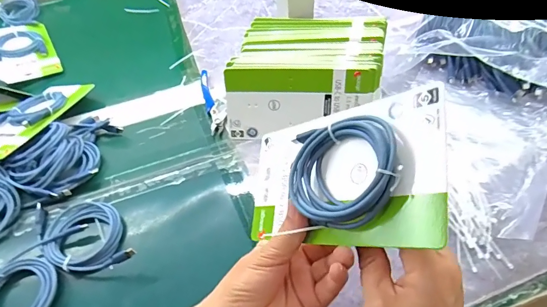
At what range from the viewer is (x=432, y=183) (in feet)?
0.714

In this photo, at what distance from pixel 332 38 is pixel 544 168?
301 millimetres

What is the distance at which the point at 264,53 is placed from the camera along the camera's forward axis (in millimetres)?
483

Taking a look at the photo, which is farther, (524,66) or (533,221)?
(524,66)

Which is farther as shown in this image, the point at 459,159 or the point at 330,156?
the point at 459,159

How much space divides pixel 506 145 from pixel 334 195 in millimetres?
322

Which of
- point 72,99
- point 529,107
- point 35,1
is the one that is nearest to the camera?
point 529,107

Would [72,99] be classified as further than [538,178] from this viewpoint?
Yes

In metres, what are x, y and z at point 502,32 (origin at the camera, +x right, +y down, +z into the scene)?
(0.292, -0.154, 0.477)

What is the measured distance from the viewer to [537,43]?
1.558ft

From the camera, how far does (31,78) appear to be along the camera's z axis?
62.5 cm

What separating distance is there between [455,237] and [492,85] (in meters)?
0.261

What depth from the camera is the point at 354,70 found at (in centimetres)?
45.8

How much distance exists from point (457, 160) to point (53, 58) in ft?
2.212

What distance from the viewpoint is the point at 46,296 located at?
1.314 ft

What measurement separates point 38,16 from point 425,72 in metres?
0.749

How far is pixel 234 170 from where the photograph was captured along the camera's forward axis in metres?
0.489

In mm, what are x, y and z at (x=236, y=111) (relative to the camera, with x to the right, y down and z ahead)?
(-49, -55, 499)

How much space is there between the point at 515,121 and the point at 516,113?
0.012m

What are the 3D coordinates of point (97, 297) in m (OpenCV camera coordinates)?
(-0.187, 0.153, 0.398)

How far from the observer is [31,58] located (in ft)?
2.149

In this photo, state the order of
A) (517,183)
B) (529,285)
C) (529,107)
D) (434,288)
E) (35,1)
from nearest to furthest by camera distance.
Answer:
1. (434,288)
2. (529,285)
3. (517,183)
4. (529,107)
5. (35,1)

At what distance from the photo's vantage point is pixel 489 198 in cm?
42.7
